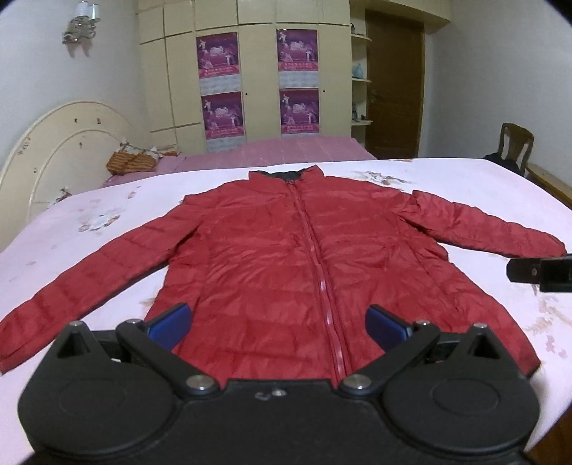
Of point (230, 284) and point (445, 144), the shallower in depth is point (230, 284).
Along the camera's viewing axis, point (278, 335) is 26 cm out.
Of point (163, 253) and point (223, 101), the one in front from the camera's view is point (163, 253).
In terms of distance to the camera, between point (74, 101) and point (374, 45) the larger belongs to point (374, 45).
